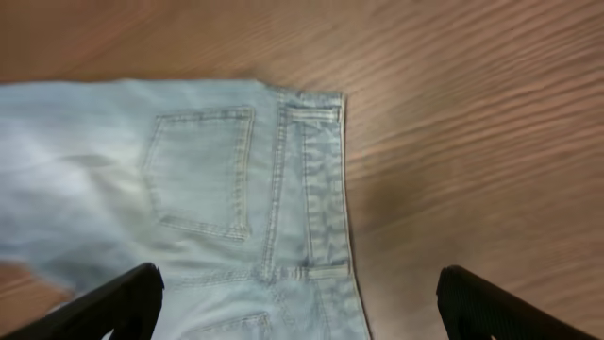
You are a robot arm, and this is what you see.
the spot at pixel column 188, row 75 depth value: 0.331 metres.
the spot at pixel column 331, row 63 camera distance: 0.302 metres.
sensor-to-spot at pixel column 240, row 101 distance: 0.321 metres.
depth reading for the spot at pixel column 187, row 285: 0.341 metres.
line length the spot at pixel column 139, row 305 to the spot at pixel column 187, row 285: 0.287 metres.
